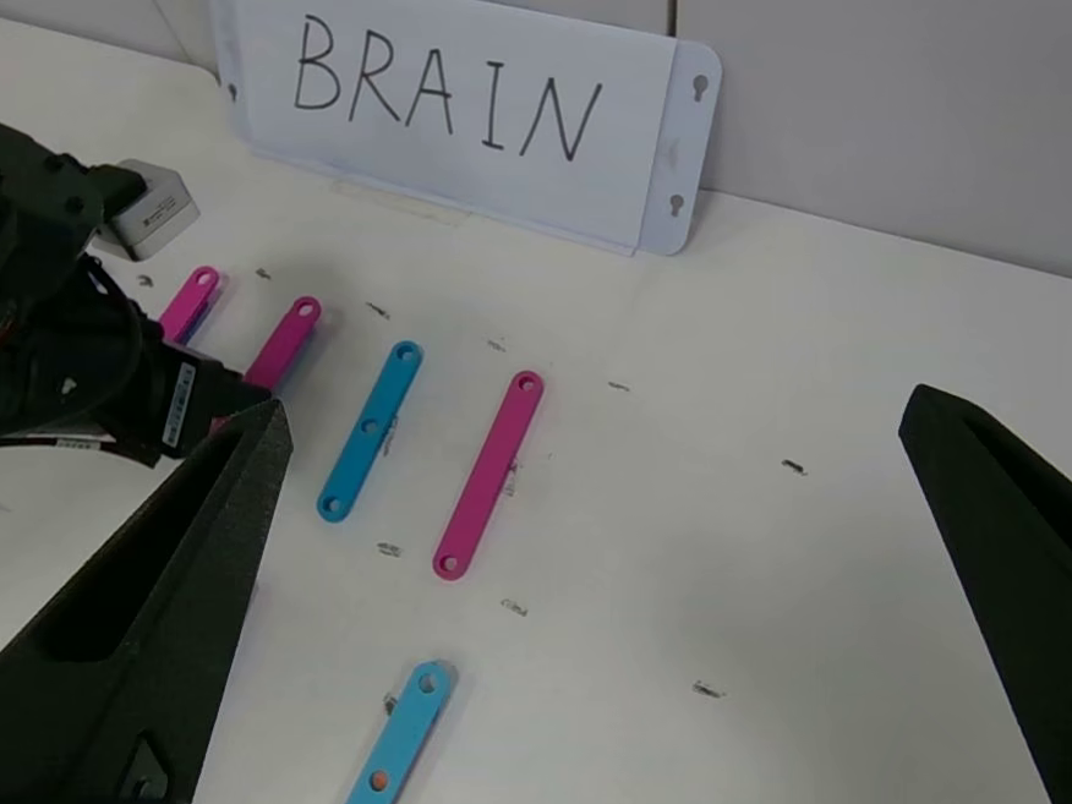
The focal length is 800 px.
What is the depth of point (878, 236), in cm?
47.8
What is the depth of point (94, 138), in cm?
60.6
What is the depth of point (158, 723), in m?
0.090
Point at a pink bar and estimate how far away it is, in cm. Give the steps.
Location: (476, 503)
Edges: (444, 578), (532, 372)
Size in pixels = √((532 − 444)² + (578 − 372)²) = 224 px
Actual size ≈ 12.9 cm
Depth = focal length × actual size ÷ size in pixels = 800 × 12.9 ÷ 224 = 46.1 cm
